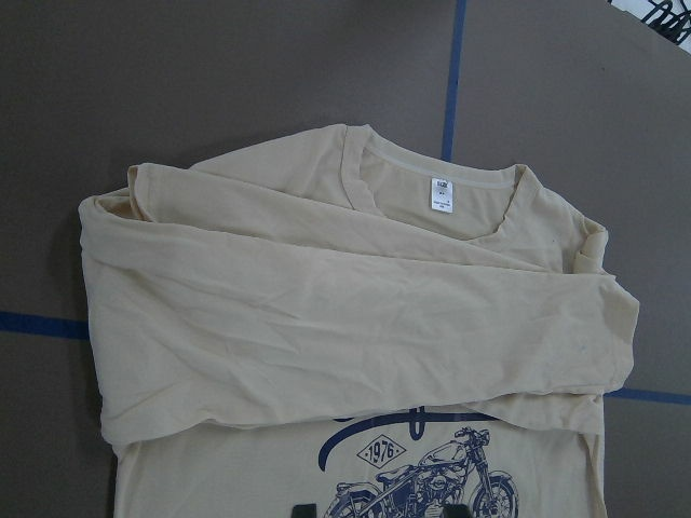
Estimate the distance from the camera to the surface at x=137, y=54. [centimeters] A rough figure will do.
31 cm.
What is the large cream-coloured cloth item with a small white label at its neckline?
A long-sleeved shirt
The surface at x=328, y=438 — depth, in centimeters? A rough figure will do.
34 cm.
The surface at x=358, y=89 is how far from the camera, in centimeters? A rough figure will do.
38 cm.
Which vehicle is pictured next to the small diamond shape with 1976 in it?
A motorcycle
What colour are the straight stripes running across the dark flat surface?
The stripes are blue.
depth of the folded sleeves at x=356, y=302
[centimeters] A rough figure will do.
35 cm.
